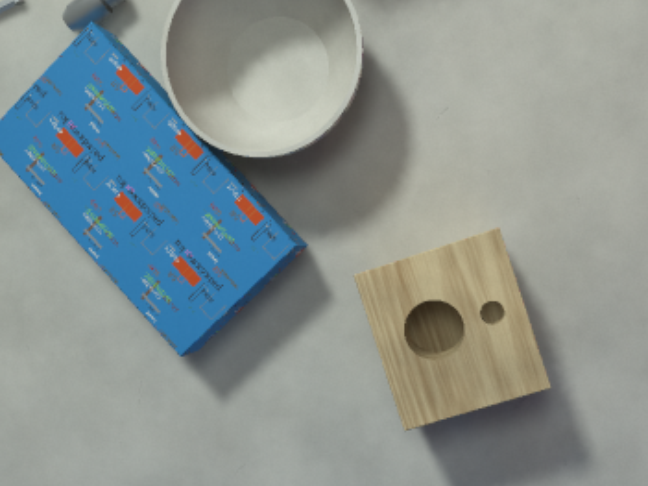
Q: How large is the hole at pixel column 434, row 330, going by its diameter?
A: 0.033 meters.
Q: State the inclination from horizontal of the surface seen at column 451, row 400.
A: 0 degrees.
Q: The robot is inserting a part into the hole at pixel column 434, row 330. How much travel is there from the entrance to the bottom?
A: 0.034 meters.
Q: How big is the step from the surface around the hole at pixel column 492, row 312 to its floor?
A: 0.013 meters.
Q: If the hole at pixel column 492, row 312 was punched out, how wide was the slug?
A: 0.013 meters.
